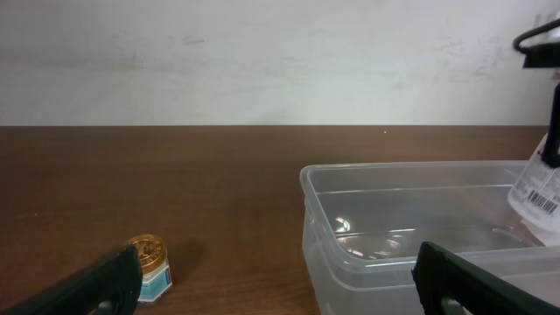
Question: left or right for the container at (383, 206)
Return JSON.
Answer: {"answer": "right"}

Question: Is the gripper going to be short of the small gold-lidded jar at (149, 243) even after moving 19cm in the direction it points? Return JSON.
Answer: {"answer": false}

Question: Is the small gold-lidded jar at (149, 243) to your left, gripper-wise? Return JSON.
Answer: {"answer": true}

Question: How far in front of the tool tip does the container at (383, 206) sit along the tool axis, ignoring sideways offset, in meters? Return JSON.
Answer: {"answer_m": 0.203}

